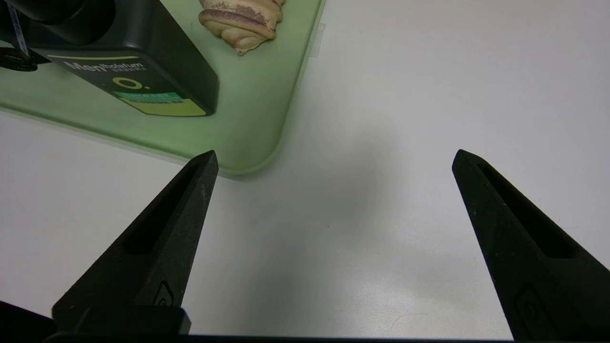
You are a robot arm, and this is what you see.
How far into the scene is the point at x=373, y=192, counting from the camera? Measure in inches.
Approximately 9.0 inches

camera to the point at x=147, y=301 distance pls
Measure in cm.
Approximately 6.4 centimeters

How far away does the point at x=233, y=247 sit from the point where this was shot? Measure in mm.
Approximately 231 millimeters

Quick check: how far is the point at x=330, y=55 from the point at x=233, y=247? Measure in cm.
Approximately 16.9 centimeters

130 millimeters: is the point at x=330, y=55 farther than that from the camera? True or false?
True

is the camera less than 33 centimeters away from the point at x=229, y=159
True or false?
True

